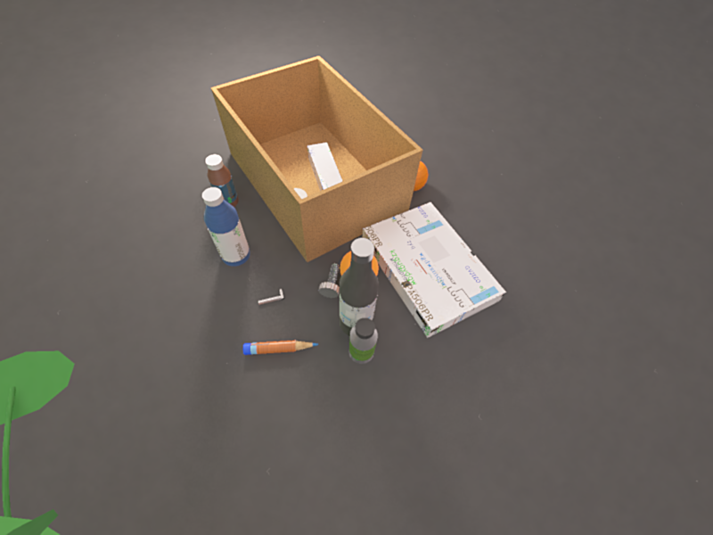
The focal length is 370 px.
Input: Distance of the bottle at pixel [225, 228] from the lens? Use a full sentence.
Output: The camera sees the bottle at pixel [225, 228] at a depth of 63.9cm.
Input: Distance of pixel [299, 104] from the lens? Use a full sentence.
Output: The camera sees pixel [299, 104] at a depth of 91.0cm.
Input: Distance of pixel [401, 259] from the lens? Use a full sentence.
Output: The camera sees pixel [401, 259] at a depth of 71.2cm.
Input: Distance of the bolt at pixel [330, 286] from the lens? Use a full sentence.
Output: The camera sees the bolt at pixel [330, 286] at a depth of 67.2cm.
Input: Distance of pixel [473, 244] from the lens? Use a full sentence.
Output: The camera sees pixel [473, 244] at a depth of 78.7cm.
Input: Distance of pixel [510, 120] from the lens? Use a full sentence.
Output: The camera sees pixel [510, 120] at a depth of 103.2cm.
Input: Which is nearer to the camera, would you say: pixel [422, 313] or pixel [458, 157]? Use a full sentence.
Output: In the depth comparison of pixel [422, 313] and pixel [458, 157], the closer one is pixel [422, 313].
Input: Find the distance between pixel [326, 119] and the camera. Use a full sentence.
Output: The distance from the camera to pixel [326, 119] is 95.0cm.
